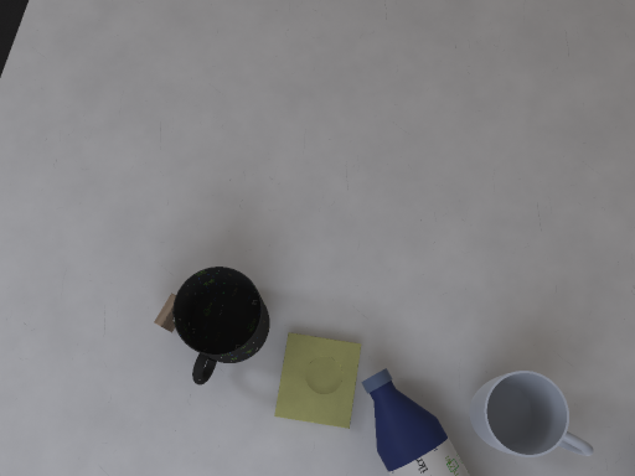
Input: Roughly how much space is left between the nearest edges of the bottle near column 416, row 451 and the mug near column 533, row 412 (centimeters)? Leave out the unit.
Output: 2.9
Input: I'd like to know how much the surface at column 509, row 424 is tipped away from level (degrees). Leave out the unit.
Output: 0
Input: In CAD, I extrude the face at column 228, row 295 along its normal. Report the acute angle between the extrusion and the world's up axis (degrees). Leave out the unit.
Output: 0
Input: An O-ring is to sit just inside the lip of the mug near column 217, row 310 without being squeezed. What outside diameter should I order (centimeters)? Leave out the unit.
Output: 8.3
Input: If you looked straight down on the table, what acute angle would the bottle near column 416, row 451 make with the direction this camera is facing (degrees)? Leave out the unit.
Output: 27
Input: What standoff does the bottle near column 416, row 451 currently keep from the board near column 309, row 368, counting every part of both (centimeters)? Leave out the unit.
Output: 1.5
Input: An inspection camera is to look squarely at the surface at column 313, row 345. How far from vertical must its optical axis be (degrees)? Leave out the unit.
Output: 0
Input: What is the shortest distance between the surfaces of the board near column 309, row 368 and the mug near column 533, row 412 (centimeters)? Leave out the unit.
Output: 12.0
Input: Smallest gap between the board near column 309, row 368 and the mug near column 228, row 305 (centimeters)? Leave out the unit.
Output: 2.2
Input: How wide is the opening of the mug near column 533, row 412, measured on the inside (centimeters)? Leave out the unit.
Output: 7.3
